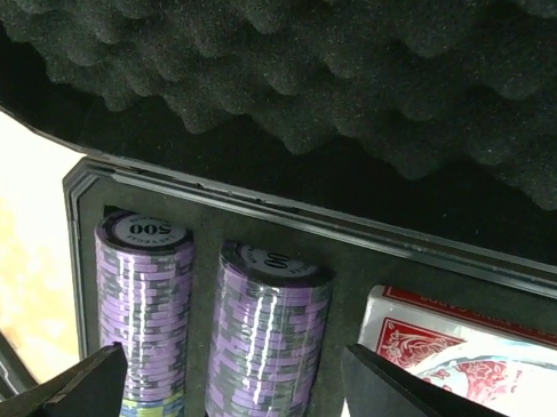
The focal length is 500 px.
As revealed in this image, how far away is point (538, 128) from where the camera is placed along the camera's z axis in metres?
0.108

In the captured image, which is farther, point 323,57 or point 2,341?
point 2,341

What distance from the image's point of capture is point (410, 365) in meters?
0.150

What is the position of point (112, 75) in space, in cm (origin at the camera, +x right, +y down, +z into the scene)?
(-5.3, -4.2, 15.5)

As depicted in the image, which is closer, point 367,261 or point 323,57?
point 323,57

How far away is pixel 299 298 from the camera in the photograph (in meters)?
0.150

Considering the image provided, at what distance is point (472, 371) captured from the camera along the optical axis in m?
0.140

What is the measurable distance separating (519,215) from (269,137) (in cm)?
7.1

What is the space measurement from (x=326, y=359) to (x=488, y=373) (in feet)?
0.168

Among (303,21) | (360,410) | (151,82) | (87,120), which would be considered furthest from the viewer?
(87,120)

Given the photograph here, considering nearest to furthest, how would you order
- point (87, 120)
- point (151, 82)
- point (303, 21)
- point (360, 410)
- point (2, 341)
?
1. point (303, 21)
2. point (360, 410)
3. point (151, 82)
4. point (87, 120)
5. point (2, 341)

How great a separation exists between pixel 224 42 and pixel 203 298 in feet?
0.323

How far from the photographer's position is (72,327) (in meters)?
0.297

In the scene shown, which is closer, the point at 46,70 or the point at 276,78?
the point at 276,78

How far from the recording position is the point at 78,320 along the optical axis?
210 mm

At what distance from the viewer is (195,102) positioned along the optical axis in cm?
14.7

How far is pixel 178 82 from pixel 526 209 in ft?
0.328

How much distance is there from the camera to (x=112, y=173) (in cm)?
17.5

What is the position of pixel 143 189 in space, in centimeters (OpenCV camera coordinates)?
(-4.8, -0.7, 17.4)

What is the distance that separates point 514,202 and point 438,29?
61 mm

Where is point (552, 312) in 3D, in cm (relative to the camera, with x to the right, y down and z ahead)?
(7.3, 2.8, 13.6)

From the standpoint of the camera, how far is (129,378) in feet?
0.612

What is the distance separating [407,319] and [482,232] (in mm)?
33
